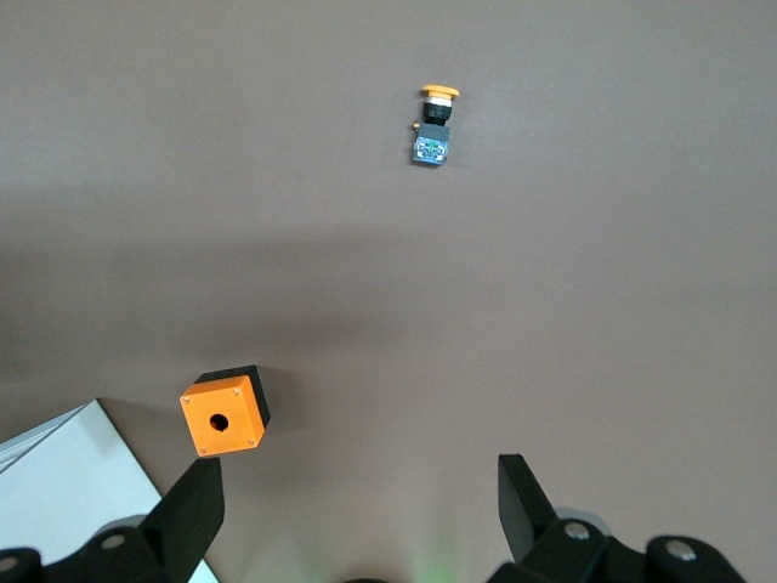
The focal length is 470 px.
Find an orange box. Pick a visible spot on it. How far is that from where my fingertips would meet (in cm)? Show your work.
Where the fingertips would meet: at (360, 464), depth ≈ 16.4 cm
Orange box: at (225, 406), depth ≈ 52.5 cm
Forward = object depth − fingertip depth = 52.5 − 16.4 = 36.1 cm
Right of the fingertips ≈ -17.5 cm
Down from the fingertips ≈ 6.7 cm
Straight-line distance = √(forward² + right² + down²) = √(36.1² + (-17.5)² + 6.7²) = 40.7 cm
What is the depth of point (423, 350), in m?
0.57
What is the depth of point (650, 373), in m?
0.58
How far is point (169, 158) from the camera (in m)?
0.52
